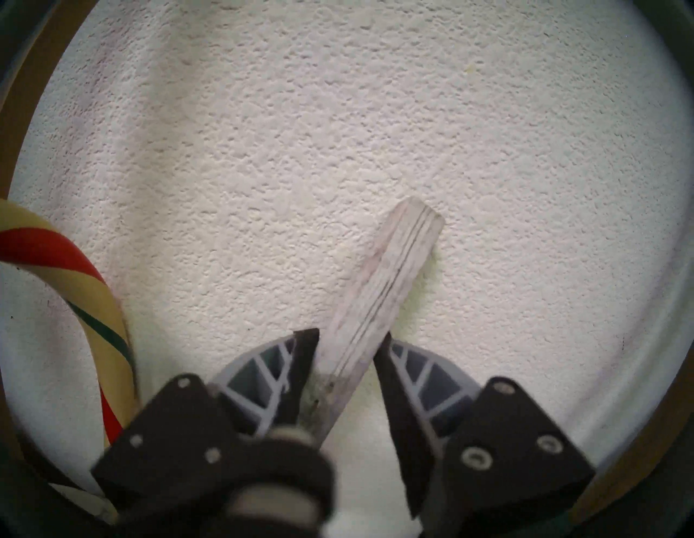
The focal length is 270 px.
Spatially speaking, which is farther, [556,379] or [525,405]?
[556,379]

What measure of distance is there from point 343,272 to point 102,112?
14.4cm

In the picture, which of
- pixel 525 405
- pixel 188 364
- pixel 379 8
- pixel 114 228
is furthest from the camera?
pixel 188 364

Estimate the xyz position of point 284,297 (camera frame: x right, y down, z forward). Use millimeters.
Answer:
(-30, 17, 135)

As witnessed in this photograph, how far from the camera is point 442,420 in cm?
6.8

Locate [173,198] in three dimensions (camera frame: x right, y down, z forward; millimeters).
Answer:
(-80, -31, 117)

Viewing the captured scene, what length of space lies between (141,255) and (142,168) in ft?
0.144

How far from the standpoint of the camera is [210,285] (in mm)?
132

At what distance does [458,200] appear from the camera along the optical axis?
4.72 inches

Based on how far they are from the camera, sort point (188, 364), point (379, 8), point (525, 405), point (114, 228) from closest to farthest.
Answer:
point (525, 405), point (379, 8), point (114, 228), point (188, 364)

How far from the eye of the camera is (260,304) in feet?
0.447

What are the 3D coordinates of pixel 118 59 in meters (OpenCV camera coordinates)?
(-0.107, -0.098, 0.093)

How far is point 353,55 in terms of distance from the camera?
0.099 metres

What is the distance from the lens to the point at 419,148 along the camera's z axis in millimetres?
112

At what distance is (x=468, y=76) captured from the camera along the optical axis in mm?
102

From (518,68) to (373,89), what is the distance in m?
0.069

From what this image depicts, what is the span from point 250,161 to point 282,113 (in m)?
0.025

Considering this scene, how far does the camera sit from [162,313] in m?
0.137

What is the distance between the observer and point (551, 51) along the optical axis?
9.5 centimetres

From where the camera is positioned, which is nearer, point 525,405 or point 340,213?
point 525,405

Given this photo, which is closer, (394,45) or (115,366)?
(394,45)
